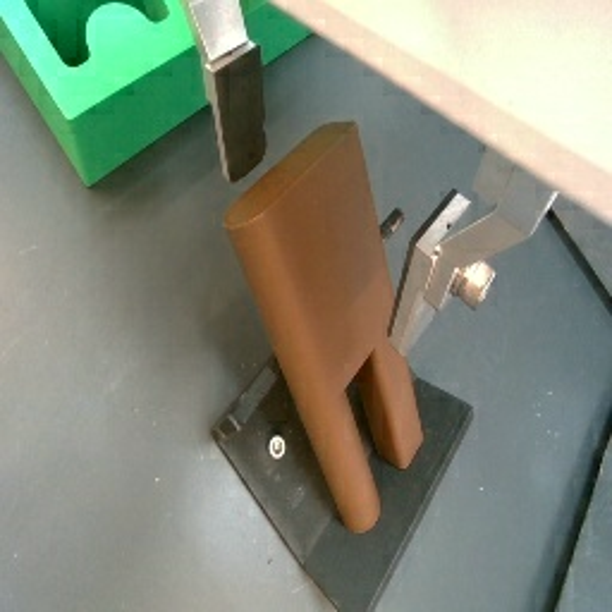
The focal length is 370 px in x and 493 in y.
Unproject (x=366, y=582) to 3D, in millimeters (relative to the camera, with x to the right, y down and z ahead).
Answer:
(35, 107, 190)

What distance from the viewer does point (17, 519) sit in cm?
17.6

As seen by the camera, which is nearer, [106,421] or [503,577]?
[106,421]

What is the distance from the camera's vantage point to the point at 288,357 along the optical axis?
154mm

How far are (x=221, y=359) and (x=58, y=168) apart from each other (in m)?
0.13

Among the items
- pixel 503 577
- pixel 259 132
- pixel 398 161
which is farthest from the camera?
pixel 398 161

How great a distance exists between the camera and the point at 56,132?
21.2 cm

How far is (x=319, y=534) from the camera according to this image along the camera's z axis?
0.21 metres

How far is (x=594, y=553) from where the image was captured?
0.26 m

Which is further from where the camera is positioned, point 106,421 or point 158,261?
point 158,261

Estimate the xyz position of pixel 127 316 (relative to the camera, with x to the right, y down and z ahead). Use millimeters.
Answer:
(-98, 5, 213)

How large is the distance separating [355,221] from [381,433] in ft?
0.34

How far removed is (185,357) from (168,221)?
0.07 metres

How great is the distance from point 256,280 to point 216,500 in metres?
0.12

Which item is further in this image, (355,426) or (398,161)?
(398,161)

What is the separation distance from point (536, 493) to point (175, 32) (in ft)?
1.11

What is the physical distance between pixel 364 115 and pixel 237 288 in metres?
0.16

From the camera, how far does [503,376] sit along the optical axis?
0.29 m

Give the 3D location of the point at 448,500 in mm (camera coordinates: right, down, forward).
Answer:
(102, 100, 253)

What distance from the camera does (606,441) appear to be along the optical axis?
31.3cm

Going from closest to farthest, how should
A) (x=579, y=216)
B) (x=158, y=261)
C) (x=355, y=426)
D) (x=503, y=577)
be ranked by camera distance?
(x=355, y=426)
(x=158, y=261)
(x=503, y=577)
(x=579, y=216)

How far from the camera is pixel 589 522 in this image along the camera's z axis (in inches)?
10.76

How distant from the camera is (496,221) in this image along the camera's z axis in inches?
3.73
